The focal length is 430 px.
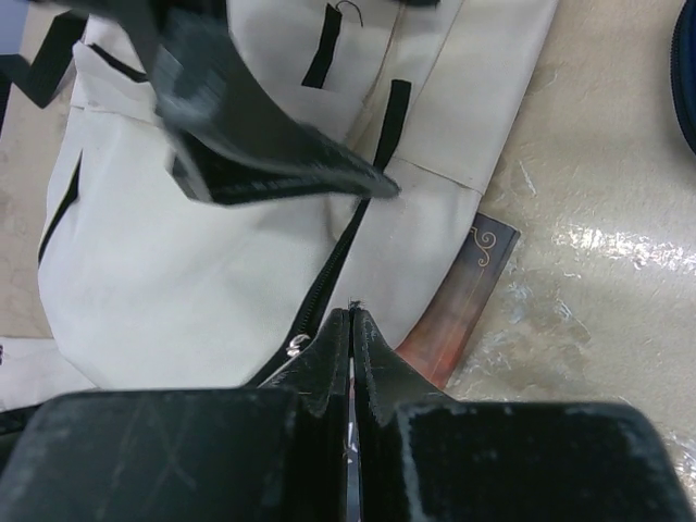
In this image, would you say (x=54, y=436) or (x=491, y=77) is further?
(x=491, y=77)

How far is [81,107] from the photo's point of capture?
296 millimetres

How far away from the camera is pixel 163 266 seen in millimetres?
238

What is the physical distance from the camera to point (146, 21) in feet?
0.354

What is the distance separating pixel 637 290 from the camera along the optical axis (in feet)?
0.652

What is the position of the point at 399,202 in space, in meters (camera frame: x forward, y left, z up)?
(0.204, -0.020, 0.031)

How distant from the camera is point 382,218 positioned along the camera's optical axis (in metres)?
0.199

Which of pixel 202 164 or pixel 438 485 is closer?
pixel 438 485

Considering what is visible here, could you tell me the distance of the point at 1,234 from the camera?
472 millimetres

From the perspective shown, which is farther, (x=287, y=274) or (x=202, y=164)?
(x=287, y=274)

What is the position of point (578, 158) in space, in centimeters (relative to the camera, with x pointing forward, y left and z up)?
(21.4, -11.2, 5.5)

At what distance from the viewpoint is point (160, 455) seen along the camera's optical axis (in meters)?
0.031

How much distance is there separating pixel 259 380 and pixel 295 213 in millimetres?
80

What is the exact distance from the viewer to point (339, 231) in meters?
0.202

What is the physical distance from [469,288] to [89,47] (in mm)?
269

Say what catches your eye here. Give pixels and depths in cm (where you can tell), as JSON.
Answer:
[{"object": "black zipper", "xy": [326, 272], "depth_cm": 19.0}, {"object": "silver ring", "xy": [294, 346]}]

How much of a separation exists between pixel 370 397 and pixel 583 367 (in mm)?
173

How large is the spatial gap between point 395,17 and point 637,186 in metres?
0.146
